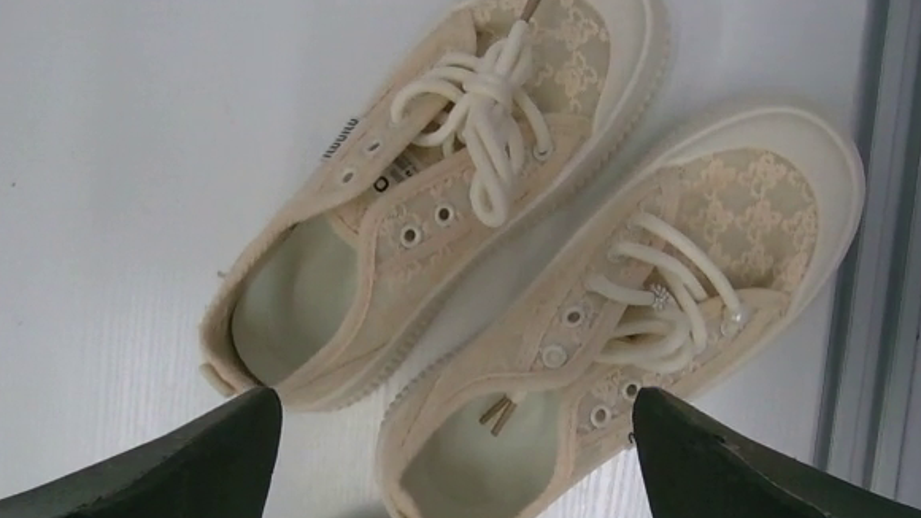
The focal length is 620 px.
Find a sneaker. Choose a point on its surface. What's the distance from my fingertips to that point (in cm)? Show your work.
Where the fingertips would meet: at (455, 399), depth ≈ 14.9 cm
Sneaker: at (508, 107), depth ≈ 21.9 cm
Forward = object depth - fingertip depth = 21.9 - 14.9 = 7.0 cm
Right of the fingertips ≈ 1.7 cm
Down from the fingertips ≈ -9.3 cm
Distance = sqrt(forward^2 + right^2 + down^2) = sqrt(7.0^2 + 1.7^2 + (-9.3)^2) = 11.8 cm
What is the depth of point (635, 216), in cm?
23.3
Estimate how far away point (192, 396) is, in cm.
32.5
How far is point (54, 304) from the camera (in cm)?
33.0
